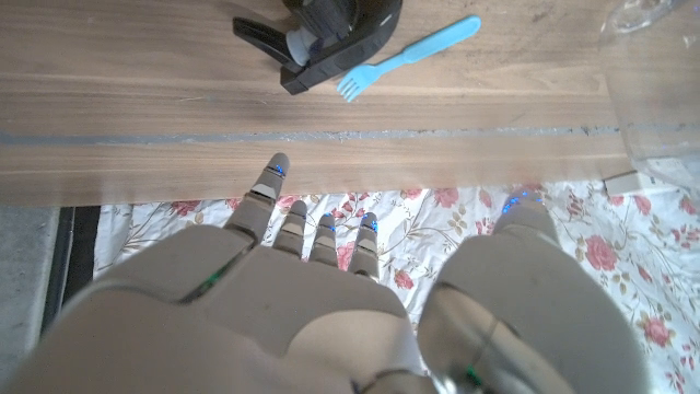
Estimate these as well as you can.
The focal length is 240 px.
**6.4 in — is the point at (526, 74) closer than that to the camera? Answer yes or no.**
no

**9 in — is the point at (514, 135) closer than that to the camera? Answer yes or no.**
no

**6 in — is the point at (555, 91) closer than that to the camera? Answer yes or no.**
no

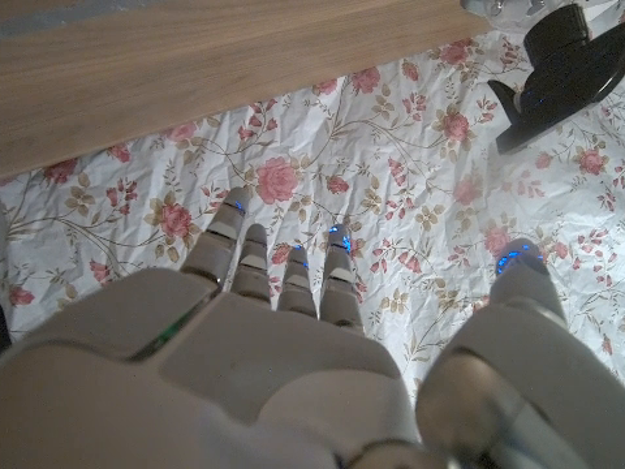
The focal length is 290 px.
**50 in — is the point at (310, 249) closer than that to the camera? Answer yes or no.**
yes

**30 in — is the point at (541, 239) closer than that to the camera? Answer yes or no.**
yes

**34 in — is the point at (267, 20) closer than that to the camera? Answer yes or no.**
yes

